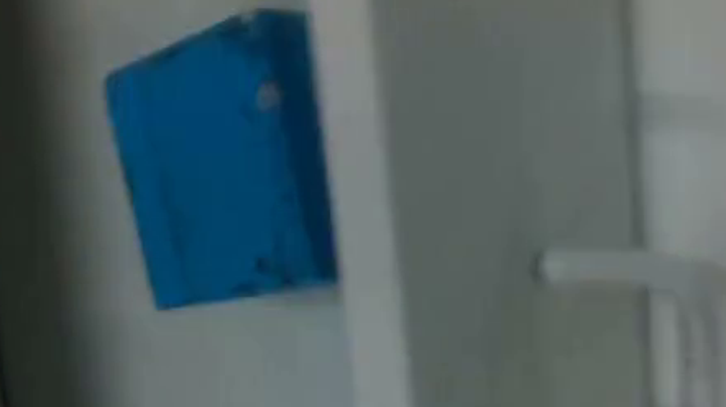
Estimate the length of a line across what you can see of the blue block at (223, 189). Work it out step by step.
Real size ≈ 5.2 cm
Edge pixels: (202, 32), (238, 299)
Size in the image = √((238 − 202)² + (299 − 32)²) = 269 px
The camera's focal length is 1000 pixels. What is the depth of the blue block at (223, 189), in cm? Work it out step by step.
Distance from the camera = focal length × real size / size in the image = 1000 × 5.2 / 269 = 19.3 cm
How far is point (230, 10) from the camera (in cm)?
27.2
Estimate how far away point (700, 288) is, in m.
0.197
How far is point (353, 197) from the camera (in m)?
0.158
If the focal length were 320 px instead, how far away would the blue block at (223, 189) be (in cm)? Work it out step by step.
Distance from the camera = focal length × real size / size in the image = 320 × 5.2 / 269 = 6.2 cm
